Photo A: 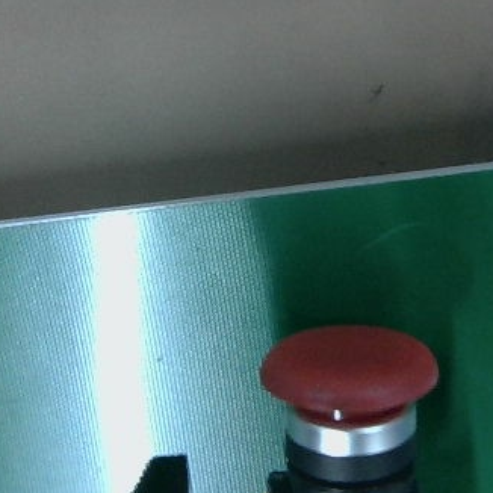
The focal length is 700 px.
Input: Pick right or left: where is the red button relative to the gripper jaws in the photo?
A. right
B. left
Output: B. left
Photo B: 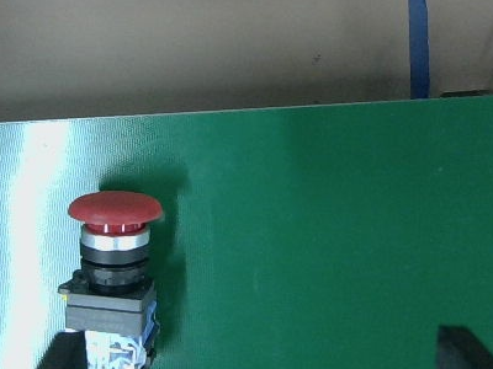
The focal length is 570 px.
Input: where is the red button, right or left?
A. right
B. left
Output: B. left
